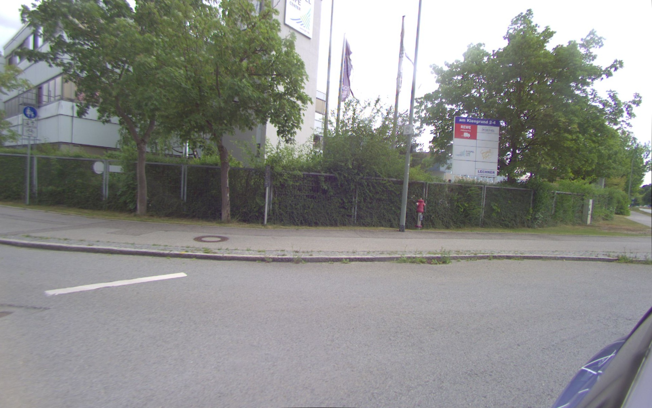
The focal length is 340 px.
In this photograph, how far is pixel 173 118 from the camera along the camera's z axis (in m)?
8.89

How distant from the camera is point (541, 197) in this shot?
585 inches

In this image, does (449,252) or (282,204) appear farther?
(282,204)

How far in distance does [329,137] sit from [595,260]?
840 centimetres

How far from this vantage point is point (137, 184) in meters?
10.7

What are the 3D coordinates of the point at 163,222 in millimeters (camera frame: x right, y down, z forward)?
(-4433, 613, 9448)

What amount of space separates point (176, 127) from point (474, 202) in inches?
434

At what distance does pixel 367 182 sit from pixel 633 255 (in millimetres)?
7352

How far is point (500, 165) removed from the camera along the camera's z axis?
14460mm

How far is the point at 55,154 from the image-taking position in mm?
11876

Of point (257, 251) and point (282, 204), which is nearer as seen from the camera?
point (257, 251)

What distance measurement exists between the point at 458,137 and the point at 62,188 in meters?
15.3

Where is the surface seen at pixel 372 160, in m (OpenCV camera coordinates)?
(1.70, -1.28, 11.37)

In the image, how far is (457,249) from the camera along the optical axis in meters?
8.36

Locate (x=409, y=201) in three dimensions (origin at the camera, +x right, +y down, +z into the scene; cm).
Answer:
(323, 3, 1242)

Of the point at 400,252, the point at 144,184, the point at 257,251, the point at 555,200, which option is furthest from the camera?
the point at 555,200

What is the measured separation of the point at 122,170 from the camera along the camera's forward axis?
10969mm

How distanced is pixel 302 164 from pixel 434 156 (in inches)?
440

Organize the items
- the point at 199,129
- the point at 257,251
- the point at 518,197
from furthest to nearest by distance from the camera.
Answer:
1. the point at 518,197
2. the point at 199,129
3. the point at 257,251

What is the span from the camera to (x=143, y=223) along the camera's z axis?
924 cm

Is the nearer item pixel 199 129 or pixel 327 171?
pixel 199 129

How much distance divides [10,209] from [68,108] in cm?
1490

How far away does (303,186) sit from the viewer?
11153 millimetres
